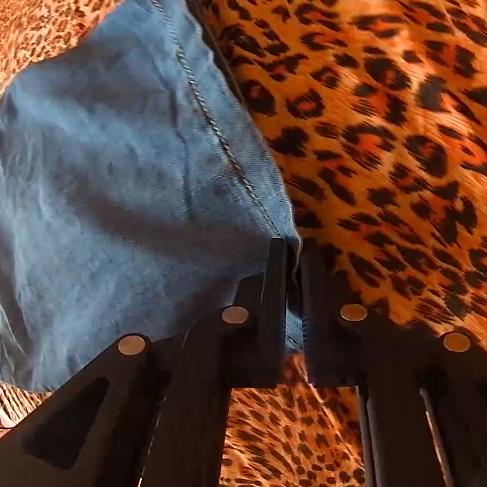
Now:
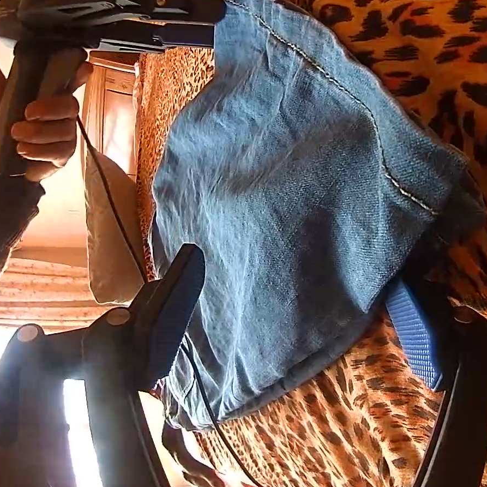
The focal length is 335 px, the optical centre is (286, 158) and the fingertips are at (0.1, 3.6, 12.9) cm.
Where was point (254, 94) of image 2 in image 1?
[146, 133]
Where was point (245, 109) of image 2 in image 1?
[127, 137]
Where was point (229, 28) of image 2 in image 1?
[133, 18]
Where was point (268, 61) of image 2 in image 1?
[178, 116]
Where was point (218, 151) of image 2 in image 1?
[71, 143]
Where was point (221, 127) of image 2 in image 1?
[87, 128]
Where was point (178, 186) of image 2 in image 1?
[10, 142]
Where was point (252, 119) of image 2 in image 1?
[132, 152]
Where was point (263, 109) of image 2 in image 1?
[151, 154]
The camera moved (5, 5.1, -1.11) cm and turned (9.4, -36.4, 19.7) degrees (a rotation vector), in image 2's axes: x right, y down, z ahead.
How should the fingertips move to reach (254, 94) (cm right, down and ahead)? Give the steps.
Same point in image 1: (146, 133)
Lens distortion: too large to triangulate
Depth ≈ 18.5 cm
Right of the camera = (x - centre x) × depth / focal length = (254 - 286) × 18.5 / 335 = -1.8 cm
Down from the camera = (y - centre y) × depth / focal length = (94 - 158) × 18.5 / 335 = -3.5 cm
Offset = (right, down, depth) - fingertips = (-1.8, -3.5, 18.5) - (0.1, 3.6, 12.9) = (-1.9, -7.1, 5.6) cm
Between the fingers? no
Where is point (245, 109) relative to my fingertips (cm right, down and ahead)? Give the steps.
Same point in image 1: (127, 137)
Lens distortion: too large to triangulate
Depth ≈ 19.5 cm
Right of the camera = (x - centre x) × depth / focal length = (245 - 286) × 19.5 / 335 = -2.4 cm
Down from the camera = (y - centre y) × depth / focal length = (109 - 158) × 19.5 / 335 = -2.9 cm
Offset = (right, down, depth) - fingertips = (-2.4, -2.9, 19.5) - (0.1, 3.6, 12.9) = (-2.5, -6.5, 6.6) cm
Between the fingers? no
